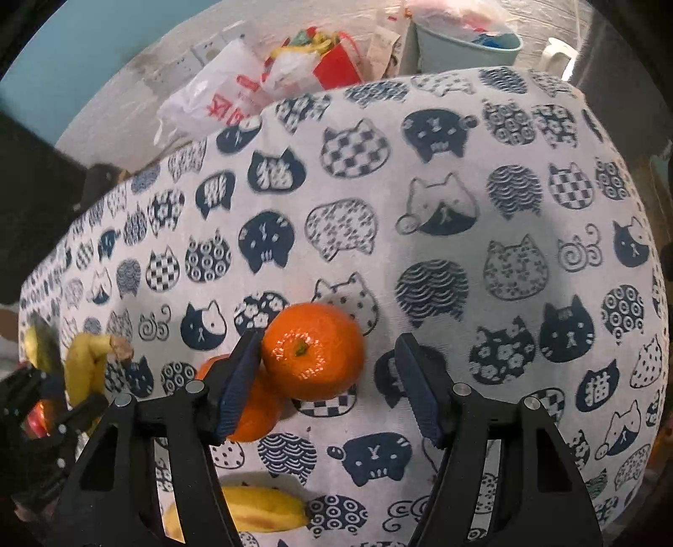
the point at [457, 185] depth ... 13.0 cm
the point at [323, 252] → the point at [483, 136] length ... 12.2 cm
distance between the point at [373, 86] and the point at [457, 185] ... 8.7 cm
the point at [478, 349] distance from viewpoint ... 11.4 cm
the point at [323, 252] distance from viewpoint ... 14.6 cm
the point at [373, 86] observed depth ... 13.9 cm
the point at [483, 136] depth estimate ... 11.9 cm
